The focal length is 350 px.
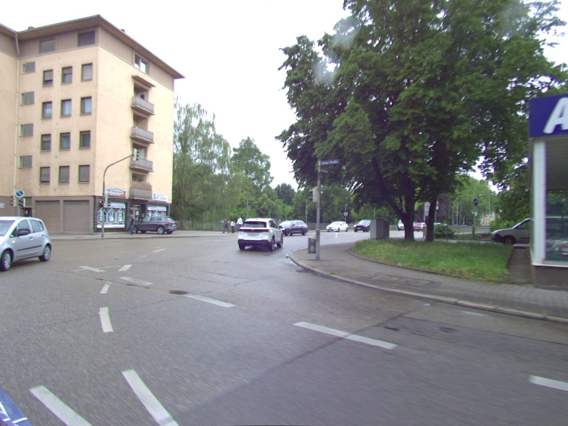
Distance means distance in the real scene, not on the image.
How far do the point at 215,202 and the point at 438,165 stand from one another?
124ft

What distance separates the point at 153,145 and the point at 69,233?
1143 centimetres

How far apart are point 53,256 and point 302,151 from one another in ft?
45.1

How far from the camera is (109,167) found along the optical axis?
101 feet

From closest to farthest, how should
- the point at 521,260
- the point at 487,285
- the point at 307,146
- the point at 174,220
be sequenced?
1. the point at 487,285
2. the point at 521,260
3. the point at 307,146
4. the point at 174,220

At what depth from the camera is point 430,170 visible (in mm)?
14705

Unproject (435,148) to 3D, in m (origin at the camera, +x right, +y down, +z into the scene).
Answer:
(7.55, -3.13, 17.94)

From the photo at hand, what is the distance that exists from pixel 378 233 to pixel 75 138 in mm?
26355

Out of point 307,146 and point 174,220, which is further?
point 174,220

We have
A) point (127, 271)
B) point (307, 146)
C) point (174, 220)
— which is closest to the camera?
point (127, 271)

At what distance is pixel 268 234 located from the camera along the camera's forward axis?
681 inches

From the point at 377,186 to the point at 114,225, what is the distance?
24.5 metres

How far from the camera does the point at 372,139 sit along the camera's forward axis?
1537 cm

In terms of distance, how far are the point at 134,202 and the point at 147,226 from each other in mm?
3821

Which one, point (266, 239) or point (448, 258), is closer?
point (448, 258)

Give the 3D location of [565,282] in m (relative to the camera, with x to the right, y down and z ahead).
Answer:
(6.41, 1.54, 8.30)

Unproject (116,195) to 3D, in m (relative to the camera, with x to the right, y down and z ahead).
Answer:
(-15.10, -1.57, 31.47)

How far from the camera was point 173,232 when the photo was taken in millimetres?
32241

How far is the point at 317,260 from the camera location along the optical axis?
14.8 metres

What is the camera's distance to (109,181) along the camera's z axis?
3076 centimetres

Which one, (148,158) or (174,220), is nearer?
(148,158)

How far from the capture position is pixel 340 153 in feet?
54.7

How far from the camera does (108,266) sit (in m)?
11.6
